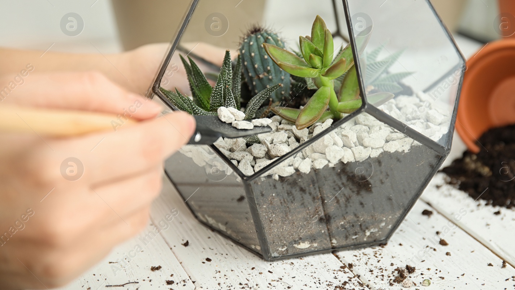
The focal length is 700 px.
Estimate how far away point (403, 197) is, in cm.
41.2
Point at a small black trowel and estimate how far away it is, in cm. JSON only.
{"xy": [219, 130], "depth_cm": 37.2}
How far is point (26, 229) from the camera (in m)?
0.30
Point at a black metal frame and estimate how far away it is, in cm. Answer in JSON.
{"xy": [364, 100], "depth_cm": 35.9}
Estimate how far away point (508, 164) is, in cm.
50.1
